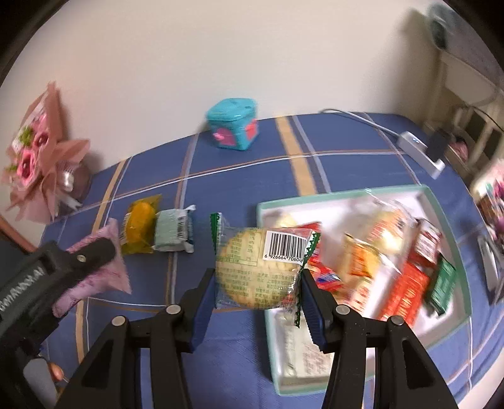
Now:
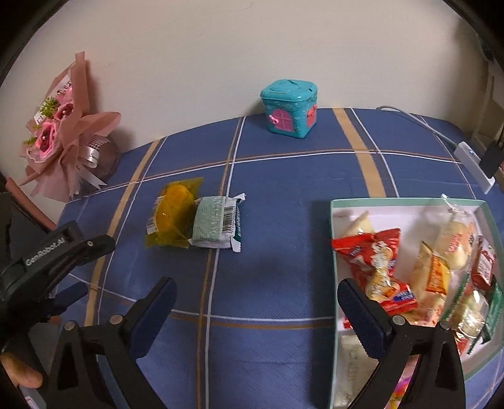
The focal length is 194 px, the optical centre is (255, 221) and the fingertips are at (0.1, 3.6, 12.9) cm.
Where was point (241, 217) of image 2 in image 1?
[193, 224]
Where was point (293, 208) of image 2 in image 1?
[235, 212]
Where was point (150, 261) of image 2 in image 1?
[124, 268]
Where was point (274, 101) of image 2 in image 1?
[216, 121]
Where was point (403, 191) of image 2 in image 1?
[335, 187]
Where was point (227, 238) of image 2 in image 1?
[181, 242]
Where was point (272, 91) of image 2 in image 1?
[215, 112]
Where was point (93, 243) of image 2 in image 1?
[85, 257]
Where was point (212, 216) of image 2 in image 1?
[169, 226]
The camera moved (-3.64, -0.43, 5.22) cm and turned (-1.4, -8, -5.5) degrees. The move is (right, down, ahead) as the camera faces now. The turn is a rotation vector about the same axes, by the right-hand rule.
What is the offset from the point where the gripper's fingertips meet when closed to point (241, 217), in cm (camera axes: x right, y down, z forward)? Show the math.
Same point in image 1: (193, 224)
Lens distortion: too large to triangulate
Estimated depth ≈ 24.1 cm
Right of the camera = (x - centre x) * depth / focal length = (241 - 255) * 24.1 / 194 = -1.7 cm
Down from the camera = (y - centre y) * depth / focal length = (217 - 221) * 24.1 / 194 = -0.5 cm
From the fingertips = (right, down, depth) - fingertips = (-1.7, -0.5, 24.1) - (0.1, 3.6, 12.9) = (-1.8, -4.1, 11.2) cm
Would the fingertips close on that exact spot? no
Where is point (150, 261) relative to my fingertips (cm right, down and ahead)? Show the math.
Same point in image 1: (124, 268)
Lens distortion: too large to triangulate
Estimated depth ≈ 23.6 cm
Right of the camera ≈ -14.5 cm
Down from the camera ≈ 5.6 cm
From the fingertips = (right, down, depth) - fingertips = (-14.5, 5.6, 23.6) - (0.1, 3.6, 12.9) = (-14.6, 2.0, 10.7) cm
Would the fingertips close on that exact spot? no
